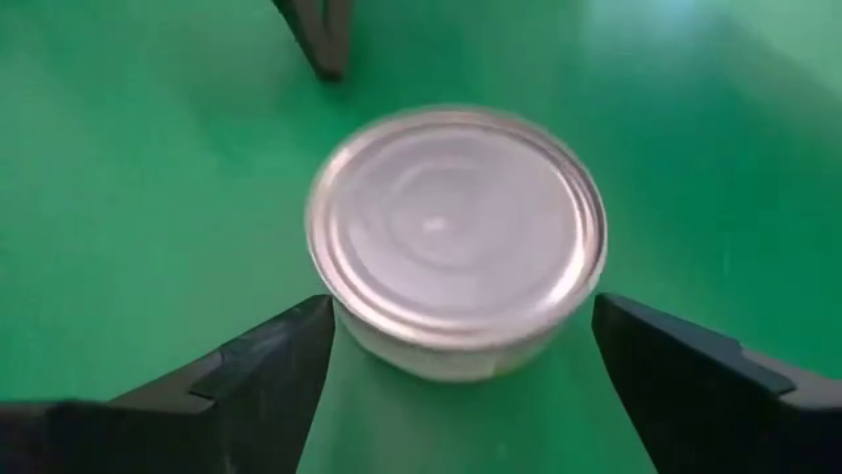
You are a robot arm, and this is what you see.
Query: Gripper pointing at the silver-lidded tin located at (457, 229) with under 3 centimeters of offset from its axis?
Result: yes
